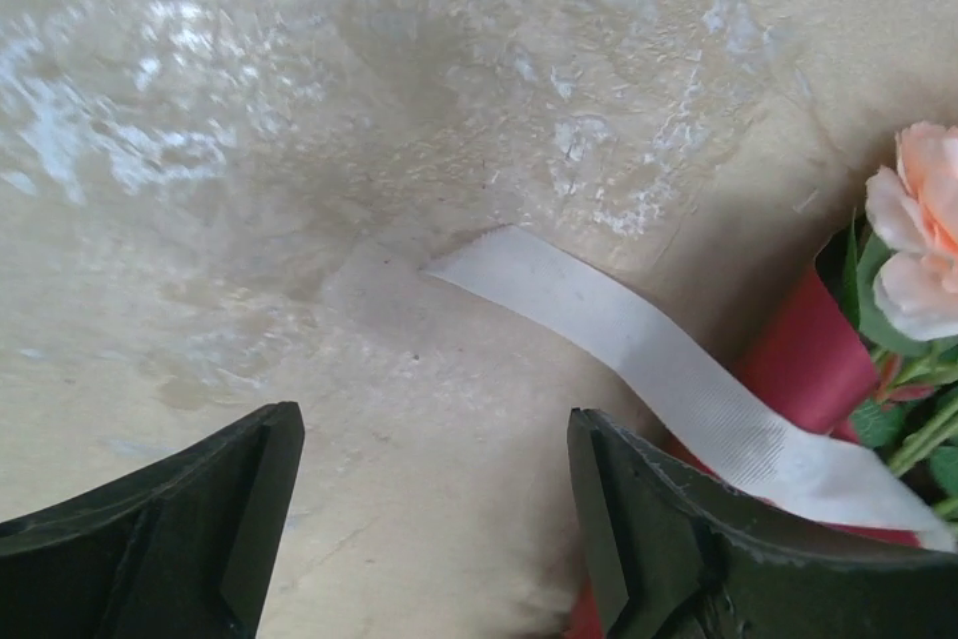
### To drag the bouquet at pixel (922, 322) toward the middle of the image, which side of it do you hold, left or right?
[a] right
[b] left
b

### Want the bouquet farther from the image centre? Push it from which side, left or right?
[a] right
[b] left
b

